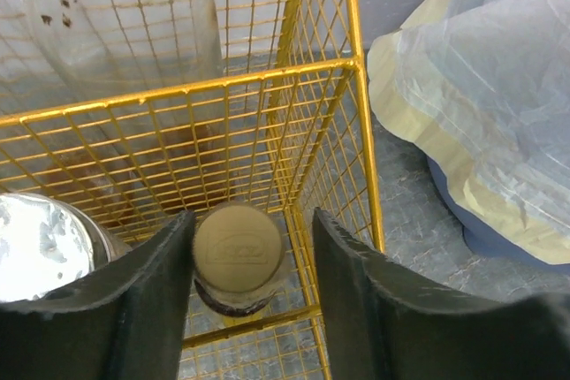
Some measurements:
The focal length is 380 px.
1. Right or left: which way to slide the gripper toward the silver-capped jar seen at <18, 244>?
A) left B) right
A
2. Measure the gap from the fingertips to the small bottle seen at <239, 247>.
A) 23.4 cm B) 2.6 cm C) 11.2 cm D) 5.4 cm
B
